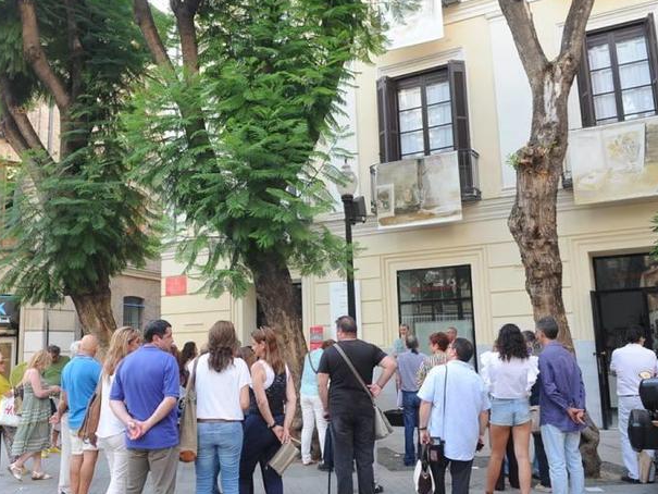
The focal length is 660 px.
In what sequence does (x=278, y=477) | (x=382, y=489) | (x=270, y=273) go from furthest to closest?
(x=270, y=273) → (x=382, y=489) → (x=278, y=477)

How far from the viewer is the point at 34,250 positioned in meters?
11.3

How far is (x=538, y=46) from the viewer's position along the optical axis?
9.22m

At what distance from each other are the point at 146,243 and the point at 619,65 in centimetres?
986

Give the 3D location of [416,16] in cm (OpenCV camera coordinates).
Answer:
(189, -504, 1463)

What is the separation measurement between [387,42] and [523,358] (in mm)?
8334

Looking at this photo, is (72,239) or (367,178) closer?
(72,239)

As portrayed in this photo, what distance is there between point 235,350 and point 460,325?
9.01 m

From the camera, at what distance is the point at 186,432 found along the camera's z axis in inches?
226

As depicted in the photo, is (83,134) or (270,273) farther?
(83,134)

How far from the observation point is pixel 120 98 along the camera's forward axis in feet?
41.1

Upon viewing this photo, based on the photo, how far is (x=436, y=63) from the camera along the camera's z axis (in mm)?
14692

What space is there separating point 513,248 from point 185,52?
750cm

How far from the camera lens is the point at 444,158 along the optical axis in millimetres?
13956

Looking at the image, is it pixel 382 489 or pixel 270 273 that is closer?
pixel 382 489

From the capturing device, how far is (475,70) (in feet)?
47.1

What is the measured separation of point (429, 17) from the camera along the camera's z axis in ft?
47.6

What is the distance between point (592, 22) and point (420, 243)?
18.3ft

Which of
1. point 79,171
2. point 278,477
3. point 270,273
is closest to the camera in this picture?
point 278,477

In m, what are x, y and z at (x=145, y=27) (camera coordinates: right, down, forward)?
(-2.97, -3.54, 10.54)

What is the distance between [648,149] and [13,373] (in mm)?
11830

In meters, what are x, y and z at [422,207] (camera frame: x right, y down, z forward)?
(1.95, -0.83, 14.03)

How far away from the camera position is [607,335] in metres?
13.3
